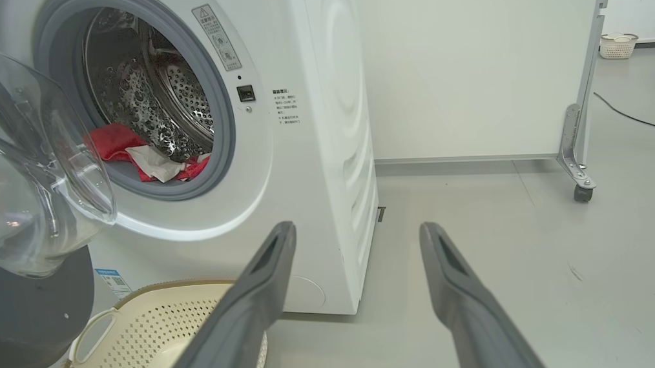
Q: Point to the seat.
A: No seat in view, so I can't say.
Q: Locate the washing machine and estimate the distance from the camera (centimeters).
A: (319,132), 42 cm
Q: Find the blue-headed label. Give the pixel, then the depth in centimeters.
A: (114,281), 68 cm
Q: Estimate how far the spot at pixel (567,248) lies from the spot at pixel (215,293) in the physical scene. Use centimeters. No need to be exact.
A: 73 cm or so.
